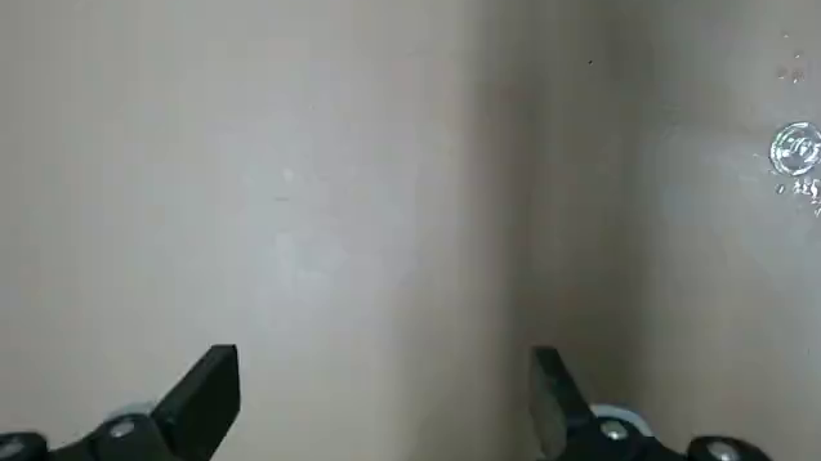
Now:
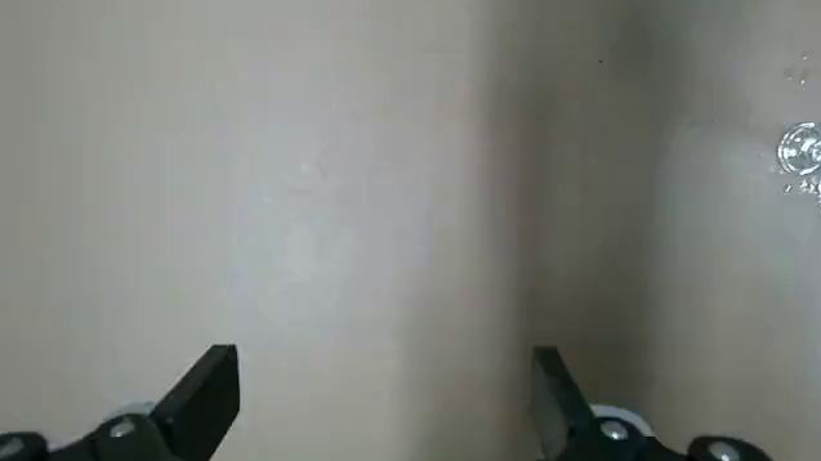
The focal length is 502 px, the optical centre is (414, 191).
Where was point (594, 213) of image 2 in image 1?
[586, 215]
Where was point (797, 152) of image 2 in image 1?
[790, 153]
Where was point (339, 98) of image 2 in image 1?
[327, 102]
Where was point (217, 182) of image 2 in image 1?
[205, 187]
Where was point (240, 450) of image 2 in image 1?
[233, 453]
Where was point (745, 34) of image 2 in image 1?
[737, 33]
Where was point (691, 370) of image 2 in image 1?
[684, 370]
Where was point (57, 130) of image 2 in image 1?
[43, 137]
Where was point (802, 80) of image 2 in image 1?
[794, 79]
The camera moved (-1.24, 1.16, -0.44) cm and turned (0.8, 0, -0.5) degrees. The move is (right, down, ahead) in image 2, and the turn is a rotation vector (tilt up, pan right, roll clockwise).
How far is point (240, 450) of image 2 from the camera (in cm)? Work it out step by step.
Match in image 1: (233, 453)
Lens distortion: small
With the camera's turn undone = (233, 453) rotated by (-0.8, 0, 0.5) degrees = (229, 460)
Disparity in x = 229 - 240 = -11 px
Pixels from centre = 229 - 414 = -185 px
Depth = (focal length × move right - pixels from centre × move ahead) / disparity = (502 × (-1.24) - (-185) × (-0.44)) / (-11) = (-622.48 - 81.4) / (-11) = -703.88 / (-11) = 64.0 cm
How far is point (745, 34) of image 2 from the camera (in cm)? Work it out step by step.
Match in image 1: (737, 33)
Lens distortion: small
With the camera's turn undone = (737, 33) rotated by (-0.8, 0, 0.5) degrees = (737, 43)
Disparity in y = 43 - 34 = 9 px, too small to triangulate
Estimated depth ≈ 54.0 cm
